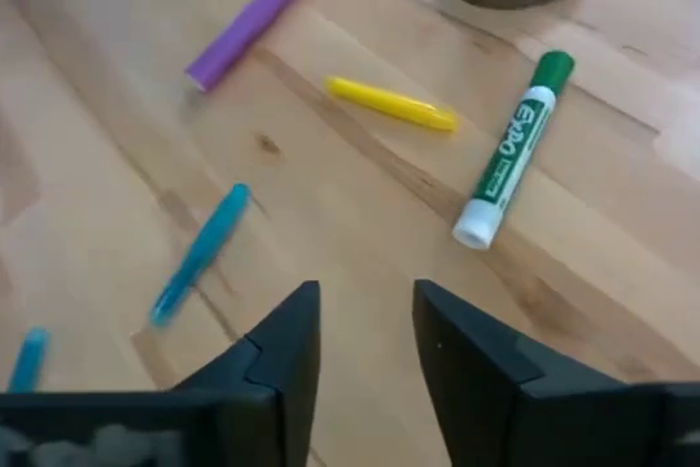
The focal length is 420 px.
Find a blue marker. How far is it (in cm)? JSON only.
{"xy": [217, 228], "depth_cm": 23.5}
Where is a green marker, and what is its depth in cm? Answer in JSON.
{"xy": [480, 221], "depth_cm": 19.7}
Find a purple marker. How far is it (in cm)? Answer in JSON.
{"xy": [205, 70], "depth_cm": 27.5}
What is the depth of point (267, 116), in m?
0.268
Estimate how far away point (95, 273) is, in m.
0.247
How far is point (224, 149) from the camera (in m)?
0.264
